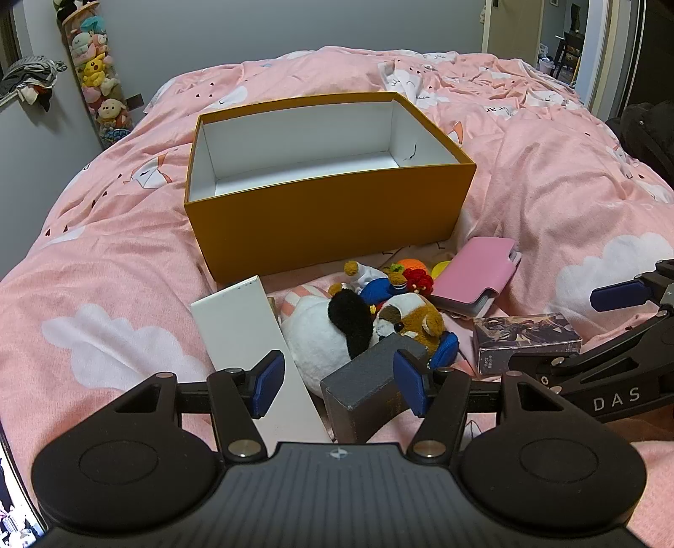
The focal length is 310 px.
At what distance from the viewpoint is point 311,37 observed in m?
1.537

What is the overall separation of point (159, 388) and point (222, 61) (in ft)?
7.044

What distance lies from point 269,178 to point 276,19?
5.735 ft

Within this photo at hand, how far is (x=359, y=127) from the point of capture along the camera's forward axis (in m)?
0.448

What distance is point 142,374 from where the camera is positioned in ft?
0.688

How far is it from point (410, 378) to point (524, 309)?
0.243 m

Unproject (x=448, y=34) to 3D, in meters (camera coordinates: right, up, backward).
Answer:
(0.735, 1.642, -1.511)

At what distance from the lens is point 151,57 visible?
1.341 m

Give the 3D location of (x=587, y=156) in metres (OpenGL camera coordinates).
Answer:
(0.304, 0.152, -0.270)

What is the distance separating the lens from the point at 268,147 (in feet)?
1.423

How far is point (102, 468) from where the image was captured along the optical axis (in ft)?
0.138

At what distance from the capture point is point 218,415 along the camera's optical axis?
71mm

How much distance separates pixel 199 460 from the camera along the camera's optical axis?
0.052 meters

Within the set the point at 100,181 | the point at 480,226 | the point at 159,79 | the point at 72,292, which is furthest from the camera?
the point at 159,79

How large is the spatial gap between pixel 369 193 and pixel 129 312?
247 millimetres

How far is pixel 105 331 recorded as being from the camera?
20.9 cm

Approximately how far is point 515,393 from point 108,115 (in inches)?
88.23

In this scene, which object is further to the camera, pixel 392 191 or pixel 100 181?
pixel 100 181

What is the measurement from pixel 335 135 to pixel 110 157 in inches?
18.80

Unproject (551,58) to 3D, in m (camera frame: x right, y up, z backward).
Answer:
(3.064, 3.209, -2.846)

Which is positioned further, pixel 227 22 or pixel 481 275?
pixel 227 22

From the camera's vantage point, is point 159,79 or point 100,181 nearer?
point 100,181

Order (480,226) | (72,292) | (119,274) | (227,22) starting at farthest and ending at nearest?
(227,22)
(480,226)
(119,274)
(72,292)
